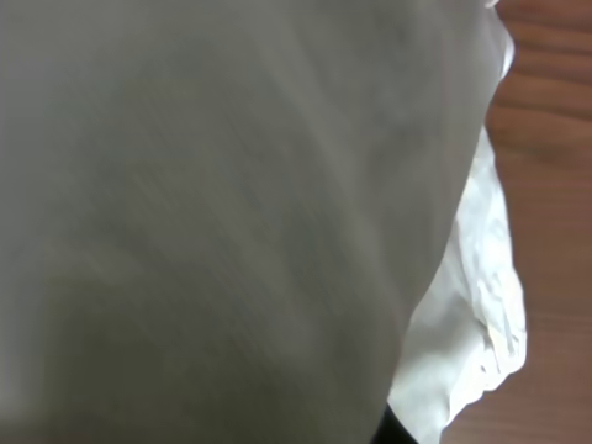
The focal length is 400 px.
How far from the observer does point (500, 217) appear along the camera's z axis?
7.50 inches

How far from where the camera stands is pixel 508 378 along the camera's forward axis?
0.214 metres

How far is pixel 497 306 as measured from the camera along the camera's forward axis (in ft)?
0.638

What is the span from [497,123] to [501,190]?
0.031 meters

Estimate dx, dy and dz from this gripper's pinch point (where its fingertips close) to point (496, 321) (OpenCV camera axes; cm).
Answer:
(10.1, 1.4, 10.1)

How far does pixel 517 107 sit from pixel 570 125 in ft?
0.084

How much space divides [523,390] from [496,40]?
0.177 m

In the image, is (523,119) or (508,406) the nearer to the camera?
(523,119)

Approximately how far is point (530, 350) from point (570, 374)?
0.026 meters

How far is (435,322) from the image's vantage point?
0.187m

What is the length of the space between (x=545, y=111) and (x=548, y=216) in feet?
0.160

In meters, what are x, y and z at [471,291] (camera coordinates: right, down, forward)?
(0.082, 0.033, 0.189)

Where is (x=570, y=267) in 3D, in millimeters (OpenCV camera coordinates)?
(134, 22, 198)

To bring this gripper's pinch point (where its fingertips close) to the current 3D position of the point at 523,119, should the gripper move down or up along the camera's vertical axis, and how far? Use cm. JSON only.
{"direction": "up", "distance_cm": 8.0}

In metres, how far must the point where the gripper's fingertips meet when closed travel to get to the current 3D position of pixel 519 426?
0.197

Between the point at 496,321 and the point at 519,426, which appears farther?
the point at 519,426

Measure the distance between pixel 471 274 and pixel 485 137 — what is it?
0.206 feet

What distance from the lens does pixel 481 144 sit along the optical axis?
184 millimetres

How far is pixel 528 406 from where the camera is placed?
0.219m

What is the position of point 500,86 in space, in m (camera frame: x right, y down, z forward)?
(0.089, -0.059, 0.177)

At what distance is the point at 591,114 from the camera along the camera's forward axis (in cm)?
18.0

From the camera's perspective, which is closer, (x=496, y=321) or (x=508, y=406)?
(x=496, y=321)

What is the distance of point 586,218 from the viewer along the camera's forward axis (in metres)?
0.192

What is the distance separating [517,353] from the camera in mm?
206
